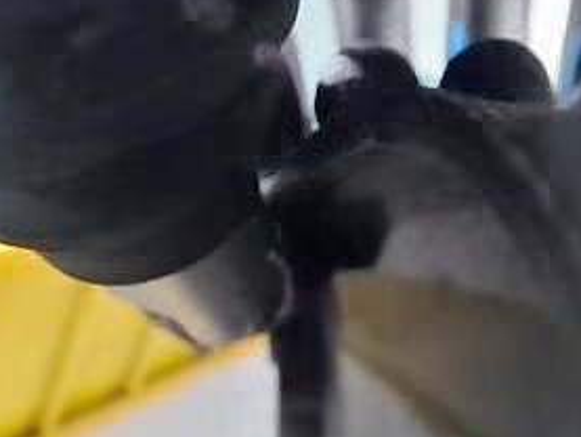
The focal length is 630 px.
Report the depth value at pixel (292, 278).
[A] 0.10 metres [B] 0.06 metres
[A]
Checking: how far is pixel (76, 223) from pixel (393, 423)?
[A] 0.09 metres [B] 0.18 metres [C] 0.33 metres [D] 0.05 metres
[D]
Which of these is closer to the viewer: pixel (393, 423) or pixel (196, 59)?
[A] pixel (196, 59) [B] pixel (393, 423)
[A]
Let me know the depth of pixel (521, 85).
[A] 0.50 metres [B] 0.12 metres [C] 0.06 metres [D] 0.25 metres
[B]
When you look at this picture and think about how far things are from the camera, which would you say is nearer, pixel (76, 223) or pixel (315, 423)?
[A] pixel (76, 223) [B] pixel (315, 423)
[A]
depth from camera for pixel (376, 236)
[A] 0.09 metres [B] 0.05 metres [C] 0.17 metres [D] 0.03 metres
[A]
